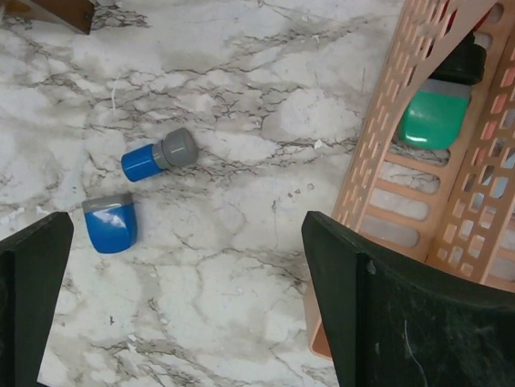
(1) Suppose another picture is butted against this photo's right edge. Is the blue cap located at 109,211 nearer that shared border than the opposite edge?
Solution: no
(2) Ignoring the half of the frame that the blue cap located at 109,211 is missing from, which half remains to look at, left or right?
Solution: left
